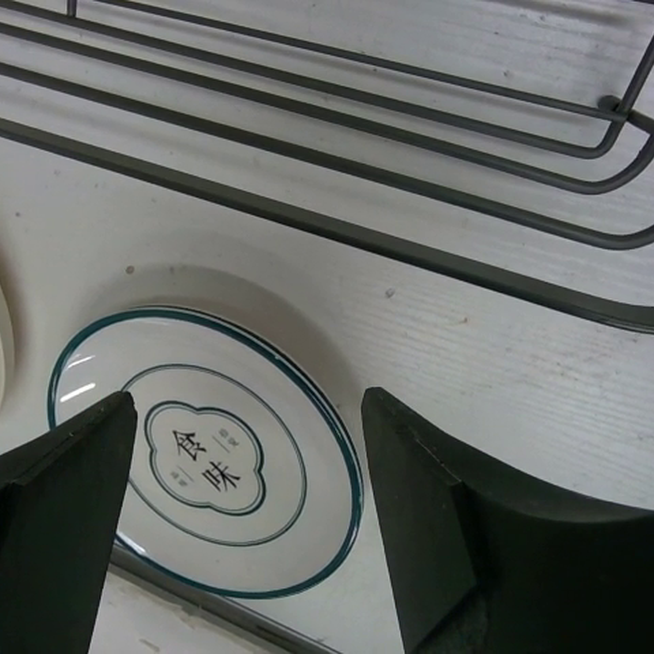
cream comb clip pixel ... not in this picture
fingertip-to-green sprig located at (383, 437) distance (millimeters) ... not found
